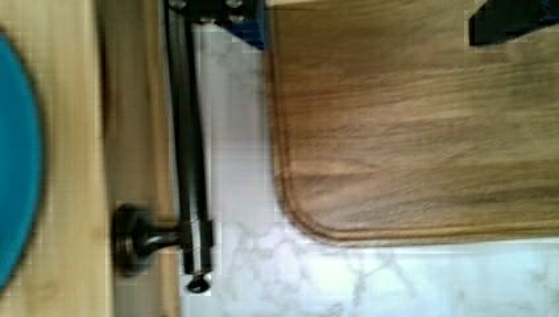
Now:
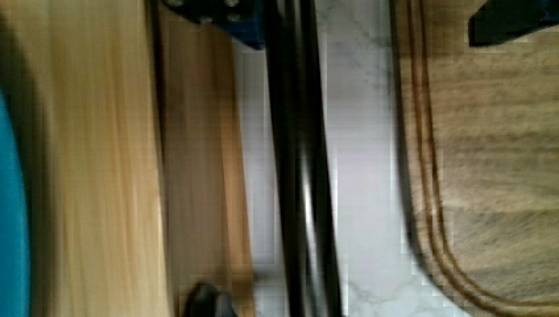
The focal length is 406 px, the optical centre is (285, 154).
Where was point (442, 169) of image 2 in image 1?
[291, 149]
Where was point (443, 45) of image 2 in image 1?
[292, 74]
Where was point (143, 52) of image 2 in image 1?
[97, 72]
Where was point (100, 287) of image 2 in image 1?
[72, 182]
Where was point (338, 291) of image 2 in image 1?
[205, 202]
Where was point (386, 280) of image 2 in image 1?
[261, 223]
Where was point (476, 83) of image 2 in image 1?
[311, 97]
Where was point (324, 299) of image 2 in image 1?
[196, 205]
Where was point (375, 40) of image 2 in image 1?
[256, 71]
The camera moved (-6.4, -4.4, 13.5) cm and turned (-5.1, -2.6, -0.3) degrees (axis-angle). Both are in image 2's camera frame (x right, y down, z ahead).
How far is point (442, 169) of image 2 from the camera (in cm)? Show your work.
Same point in image 1: (291, 149)
Lens distortion: small
Corrected for the turn = (291, 149) rotated by (5.1, 2.6, 0.3) degrees = (310, 113)
Parallax in x = 310 - 442 = -132 px
Pixels from centre = 310 - 285 = 25 px
Depth = (focal length · move right - pixels from centre · move ahead) / parallax = (406 · (-6.4) - 25 · 13.5) / (-132) = (-2598.4 - 337.5) / (-132) = -2935.9 / (-132) = 22.2 cm
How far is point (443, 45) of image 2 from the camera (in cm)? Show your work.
Same point in image 1: (292, 74)
Lens distortion: small
Corrected for the turn = (292, 74) rotated by (5.1, 2.6, 0.3) degrees = (311, 36)
Parallax in x = 311 - 443 = -132 px
Pixels from centre = 311 - 285 = 26 px
Depth = (focal length · move right - pixels from centre · move ahead) / parallax = (406 · (-6.4) - 26 · 13.5) / (-132) = (-2598.4 - 351) / (-132) = -2949.4 / (-132) = 22.3 cm
